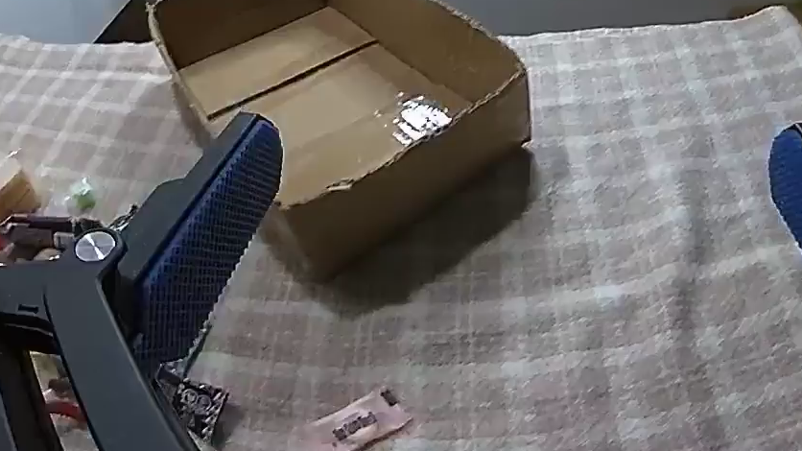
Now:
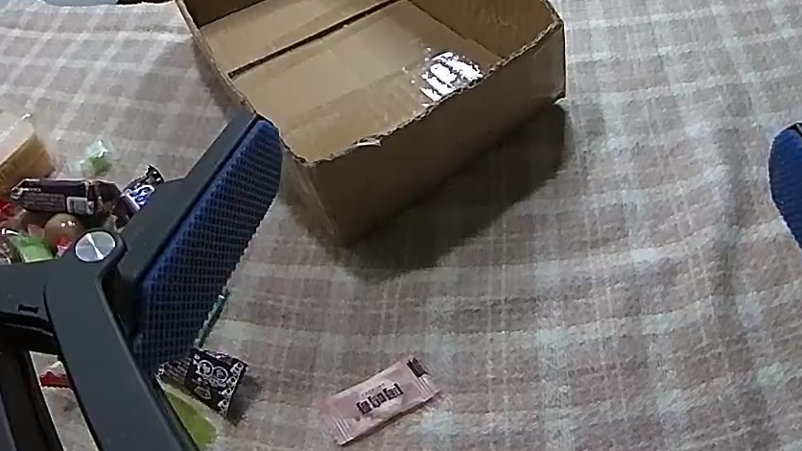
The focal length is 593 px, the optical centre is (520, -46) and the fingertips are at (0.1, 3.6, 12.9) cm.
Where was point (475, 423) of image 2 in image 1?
[445, 449]
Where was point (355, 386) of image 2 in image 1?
[331, 414]
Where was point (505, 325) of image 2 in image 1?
[473, 357]
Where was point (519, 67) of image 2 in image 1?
[486, 112]
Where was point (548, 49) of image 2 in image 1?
[514, 95]
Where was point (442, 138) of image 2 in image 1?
[413, 181]
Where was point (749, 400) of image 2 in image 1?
[708, 428]
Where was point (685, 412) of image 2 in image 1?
[646, 439]
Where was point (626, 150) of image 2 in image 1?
[590, 191]
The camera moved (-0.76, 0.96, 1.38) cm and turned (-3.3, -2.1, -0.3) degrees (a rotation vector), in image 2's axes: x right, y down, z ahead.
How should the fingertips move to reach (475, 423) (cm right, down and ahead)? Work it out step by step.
Same point in image 1: (445, 449)
Lens distortion: too large to triangulate
Depth by eye: about 17.9 cm
Right of the camera: about -1.8 cm
Down from the camera: about 18.5 cm
From the fingertips = (right, down, depth) - fingertips = (-1.8, 18.5, 17.9) - (0.1, 3.6, 12.9) = (-1.9, 14.9, 5.0) cm
Would closing now pinch that exact spot? no
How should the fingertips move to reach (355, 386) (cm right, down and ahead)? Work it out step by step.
Same point in image 1: (331, 414)
Lens distortion: too large to triangulate
Depth by eye: about 19.1 cm
Right of the camera: about -6.9 cm
Down from the camera: about 18.0 cm
From the fingertips = (right, down, depth) - fingertips = (-6.9, 18.0, 19.1) - (0.1, 3.6, 12.9) = (-7.0, 14.4, 6.2) cm
Would closing now pinch that exact spot? no
